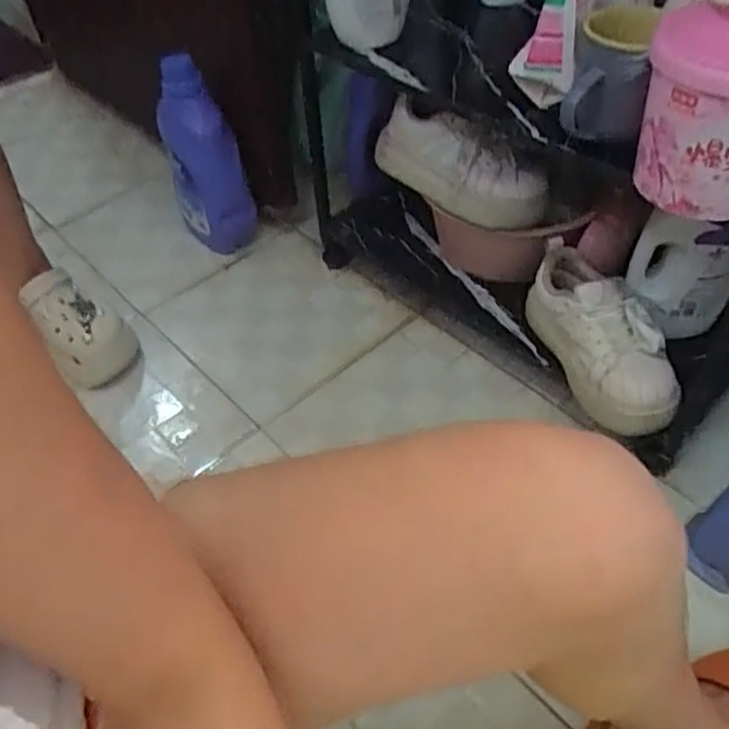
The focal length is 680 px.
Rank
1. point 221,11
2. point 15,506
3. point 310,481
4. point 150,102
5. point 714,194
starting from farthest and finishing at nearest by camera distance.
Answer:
point 150,102 → point 221,11 → point 714,194 → point 310,481 → point 15,506

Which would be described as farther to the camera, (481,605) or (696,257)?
(696,257)

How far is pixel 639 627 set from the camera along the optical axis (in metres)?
0.318

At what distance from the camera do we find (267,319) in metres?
0.991

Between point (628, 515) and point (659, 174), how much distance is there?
15.47 inches

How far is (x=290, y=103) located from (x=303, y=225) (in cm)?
21.6

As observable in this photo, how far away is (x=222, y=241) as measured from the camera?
1087 mm

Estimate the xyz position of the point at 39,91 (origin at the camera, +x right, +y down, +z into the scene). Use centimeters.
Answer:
(-69.2, -58.2, 144.5)

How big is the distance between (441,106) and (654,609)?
610 millimetres

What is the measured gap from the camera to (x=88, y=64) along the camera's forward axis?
125.6 cm

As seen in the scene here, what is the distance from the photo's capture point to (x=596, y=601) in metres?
0.284

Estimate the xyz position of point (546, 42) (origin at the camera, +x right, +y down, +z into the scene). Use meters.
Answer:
(0.175, -0.309, 0.652)

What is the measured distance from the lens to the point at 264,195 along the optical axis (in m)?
1.096

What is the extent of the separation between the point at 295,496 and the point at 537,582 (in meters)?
0.129

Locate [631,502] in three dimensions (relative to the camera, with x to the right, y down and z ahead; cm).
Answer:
(10.9, 5.6, 27.6)

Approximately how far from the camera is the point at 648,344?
731 millimetres

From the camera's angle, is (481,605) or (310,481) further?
(310,481)

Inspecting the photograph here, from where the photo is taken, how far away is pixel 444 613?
28.2cm

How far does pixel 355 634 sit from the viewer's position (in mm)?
295

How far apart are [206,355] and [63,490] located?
0.724 metres

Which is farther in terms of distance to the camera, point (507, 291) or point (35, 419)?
point (507, 291)

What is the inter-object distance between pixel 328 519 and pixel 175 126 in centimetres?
82.2

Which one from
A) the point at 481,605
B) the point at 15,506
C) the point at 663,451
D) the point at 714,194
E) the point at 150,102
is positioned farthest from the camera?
the point at 150,102
